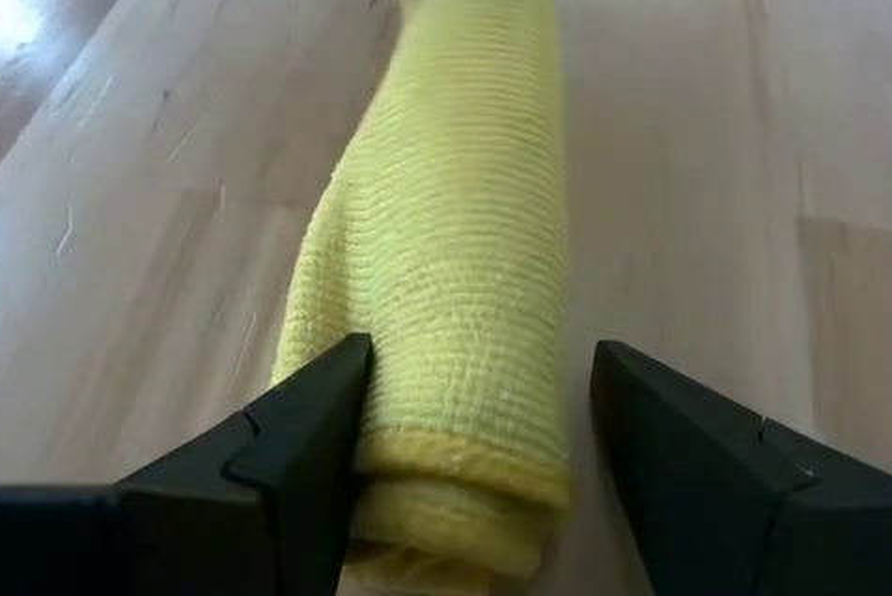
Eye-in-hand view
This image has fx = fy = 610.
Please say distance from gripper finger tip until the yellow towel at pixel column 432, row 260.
2.4 centimeters
